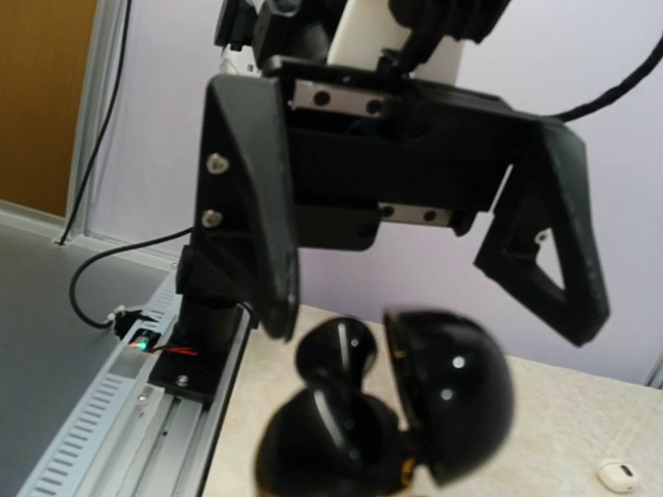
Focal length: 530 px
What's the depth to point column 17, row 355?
Around 48.4cm
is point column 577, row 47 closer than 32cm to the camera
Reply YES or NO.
NO
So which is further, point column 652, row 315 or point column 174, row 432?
Point column 652, row 315
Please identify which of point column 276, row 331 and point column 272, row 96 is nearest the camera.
Point column 276, row 331
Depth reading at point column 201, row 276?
Around 51.8cm
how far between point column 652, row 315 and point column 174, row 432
Around 80.1cm
